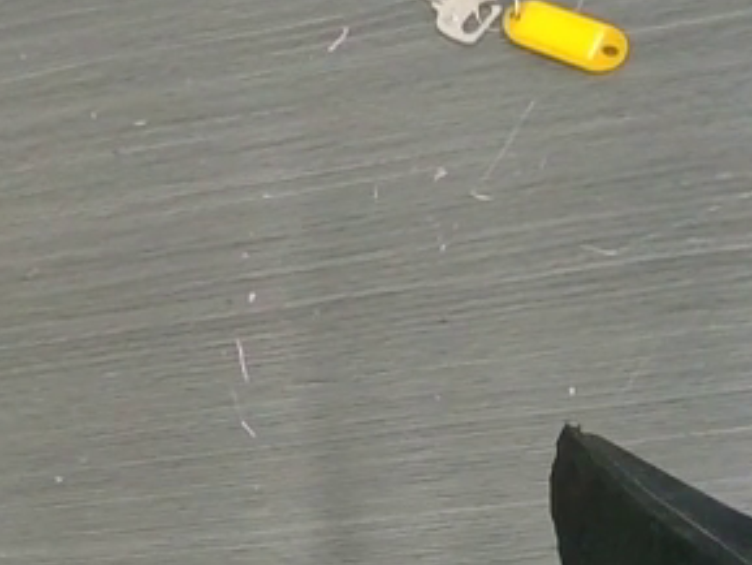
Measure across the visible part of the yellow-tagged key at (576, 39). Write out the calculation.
Physical size ≈ 4.9 cm
Edges: (506, 14), (626, 57)
Apparent size = √((626 - 506)² + (57 - 14)²) = 127 px
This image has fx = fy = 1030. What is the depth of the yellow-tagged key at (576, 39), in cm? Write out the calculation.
Distance = focal length · physical size / apparent size = 1030 · 4.9 / 127 = 39.7 cm
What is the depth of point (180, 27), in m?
0.433
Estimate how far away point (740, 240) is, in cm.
36.6
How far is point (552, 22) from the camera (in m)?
0.392
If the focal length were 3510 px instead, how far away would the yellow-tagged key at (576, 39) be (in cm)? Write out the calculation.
Distance = focal length · physical size / apparent size = 3510 · 4.9 / 127 = 135.4 cm
